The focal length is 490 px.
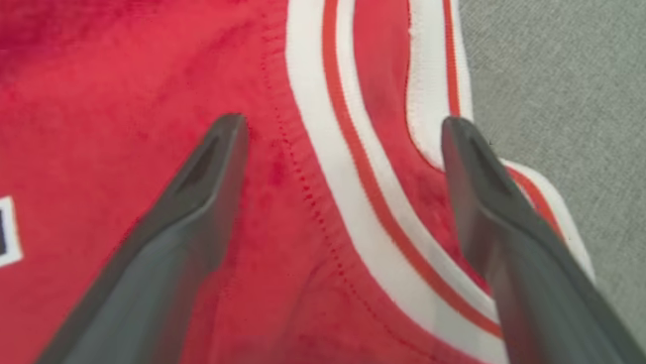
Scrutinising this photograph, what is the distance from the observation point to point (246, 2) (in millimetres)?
120

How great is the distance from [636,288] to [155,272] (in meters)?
0.167

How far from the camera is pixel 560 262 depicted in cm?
7.3

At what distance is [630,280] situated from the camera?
171mm

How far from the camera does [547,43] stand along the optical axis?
19.0 centimetres

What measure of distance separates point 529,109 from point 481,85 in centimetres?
2.1

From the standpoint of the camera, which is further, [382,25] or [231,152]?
[382,25]

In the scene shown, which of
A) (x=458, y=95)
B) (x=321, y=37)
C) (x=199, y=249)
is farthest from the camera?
(x=458, y=95)

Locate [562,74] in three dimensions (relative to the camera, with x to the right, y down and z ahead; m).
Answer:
(0.095, -0.042, 0.187)

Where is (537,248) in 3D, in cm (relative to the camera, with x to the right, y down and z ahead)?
(3.2, 1.0, 7.5)

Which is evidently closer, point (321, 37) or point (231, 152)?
point (231, 152)

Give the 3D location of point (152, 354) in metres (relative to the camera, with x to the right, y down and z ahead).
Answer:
(-0.023, 0.023, 0.068)

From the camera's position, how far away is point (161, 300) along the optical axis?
0.072 meters

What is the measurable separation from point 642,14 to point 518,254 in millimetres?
201

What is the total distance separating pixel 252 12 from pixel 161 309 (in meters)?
0.077

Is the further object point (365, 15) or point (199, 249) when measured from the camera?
point (365, 15)

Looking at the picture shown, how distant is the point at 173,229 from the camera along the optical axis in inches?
3.10

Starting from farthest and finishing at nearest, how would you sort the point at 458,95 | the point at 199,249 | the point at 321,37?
the point at 458,95, the point at 321,37, the point at 199,249

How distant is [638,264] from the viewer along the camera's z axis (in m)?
0.174

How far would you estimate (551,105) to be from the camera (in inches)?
7.11

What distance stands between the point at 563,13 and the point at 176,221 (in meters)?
0.190

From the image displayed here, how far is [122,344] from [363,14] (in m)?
0.095

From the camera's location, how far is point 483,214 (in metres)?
0.082
